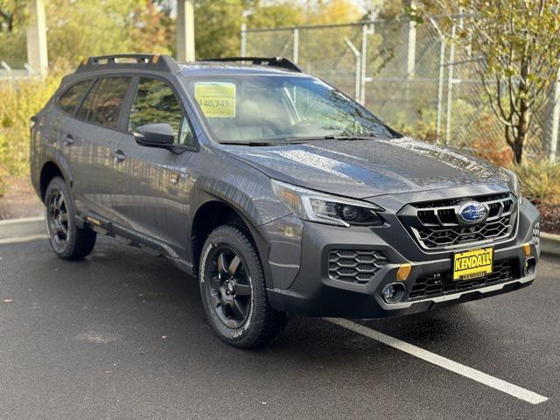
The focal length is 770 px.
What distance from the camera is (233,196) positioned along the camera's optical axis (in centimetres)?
471

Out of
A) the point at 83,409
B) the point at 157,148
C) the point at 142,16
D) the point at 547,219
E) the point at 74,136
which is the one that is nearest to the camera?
the point at 83,409

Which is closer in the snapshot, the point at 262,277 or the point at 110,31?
the point at 262,277

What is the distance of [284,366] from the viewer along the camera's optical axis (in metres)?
4.67

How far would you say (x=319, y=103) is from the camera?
237 inches

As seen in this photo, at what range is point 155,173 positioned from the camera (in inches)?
217

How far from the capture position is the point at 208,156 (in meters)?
5.06

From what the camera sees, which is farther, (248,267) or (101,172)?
(101,172)

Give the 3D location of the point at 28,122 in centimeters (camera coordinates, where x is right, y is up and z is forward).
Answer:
(-394, 138, 1207)

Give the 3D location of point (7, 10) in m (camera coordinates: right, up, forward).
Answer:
(-6.56, 4.79, 18.56)

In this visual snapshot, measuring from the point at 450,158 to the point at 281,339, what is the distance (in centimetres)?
163

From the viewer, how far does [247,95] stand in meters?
5.73

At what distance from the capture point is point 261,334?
4.73 metres

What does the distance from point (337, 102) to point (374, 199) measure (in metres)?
2.04

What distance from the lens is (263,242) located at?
4.49 m

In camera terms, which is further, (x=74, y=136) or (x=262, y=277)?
(x=74, y=136)

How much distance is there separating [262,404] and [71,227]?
137 inches

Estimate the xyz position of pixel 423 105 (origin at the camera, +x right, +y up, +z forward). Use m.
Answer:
(2.62, 1.91, 14.06)

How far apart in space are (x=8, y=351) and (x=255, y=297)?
1.66 metres

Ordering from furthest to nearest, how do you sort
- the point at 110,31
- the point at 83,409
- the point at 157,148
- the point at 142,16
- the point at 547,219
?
the point at 142,16 > the point at 110,31 > the point at 547,219 > the point at 157,148 > the point at 83,409

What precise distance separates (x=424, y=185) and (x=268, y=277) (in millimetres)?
1053

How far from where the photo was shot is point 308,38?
79.8ft

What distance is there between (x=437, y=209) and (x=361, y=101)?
31.7 ft
